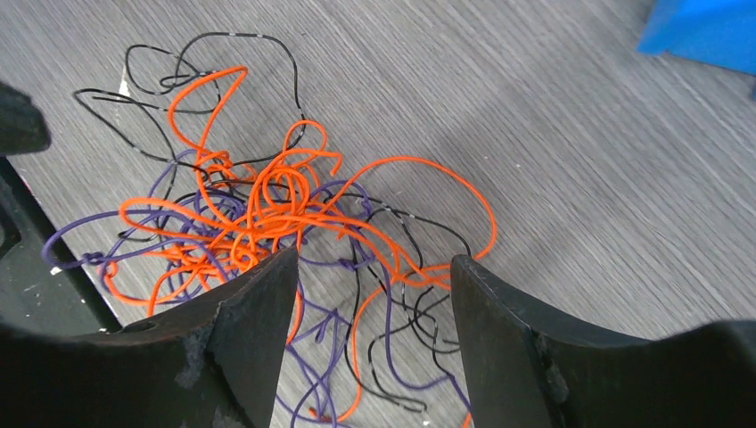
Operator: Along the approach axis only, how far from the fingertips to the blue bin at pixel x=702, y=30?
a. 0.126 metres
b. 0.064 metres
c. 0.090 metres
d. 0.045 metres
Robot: b.
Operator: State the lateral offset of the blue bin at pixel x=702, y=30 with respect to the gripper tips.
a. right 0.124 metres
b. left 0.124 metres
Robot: a.
